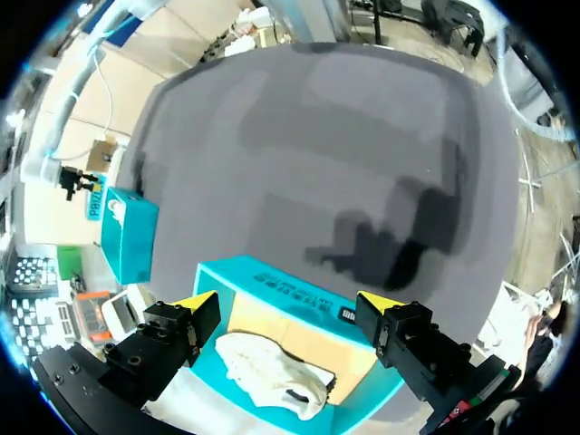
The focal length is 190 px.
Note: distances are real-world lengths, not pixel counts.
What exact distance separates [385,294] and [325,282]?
120 mm

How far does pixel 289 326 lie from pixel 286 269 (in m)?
0.13

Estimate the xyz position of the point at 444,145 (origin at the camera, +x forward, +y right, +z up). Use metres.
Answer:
(0.272, 0.319, 0.156)

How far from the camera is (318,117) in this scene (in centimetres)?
37.4

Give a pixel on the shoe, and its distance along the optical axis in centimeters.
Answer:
(272, 380), 27.6 centimeters

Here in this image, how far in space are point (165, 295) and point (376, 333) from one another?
0.70m

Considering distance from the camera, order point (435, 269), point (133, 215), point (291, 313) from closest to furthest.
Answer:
point (291, 313) < point (435, 269) < point (133, 215)

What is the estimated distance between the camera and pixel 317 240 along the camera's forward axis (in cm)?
36.4

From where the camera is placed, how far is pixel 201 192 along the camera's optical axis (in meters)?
0.48

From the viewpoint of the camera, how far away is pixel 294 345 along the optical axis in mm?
361

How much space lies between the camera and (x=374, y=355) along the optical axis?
0.972 ft

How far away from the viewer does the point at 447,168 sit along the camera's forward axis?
272mm

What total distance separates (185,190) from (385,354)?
593 millimetres

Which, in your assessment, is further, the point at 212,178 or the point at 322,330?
the point at 212,178

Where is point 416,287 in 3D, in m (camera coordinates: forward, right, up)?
(0.286, 0.240, -0.124)

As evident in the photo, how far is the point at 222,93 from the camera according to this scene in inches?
19.33

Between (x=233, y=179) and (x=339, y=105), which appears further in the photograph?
(x=233, y=179)

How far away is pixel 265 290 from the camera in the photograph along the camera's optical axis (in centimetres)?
27.7
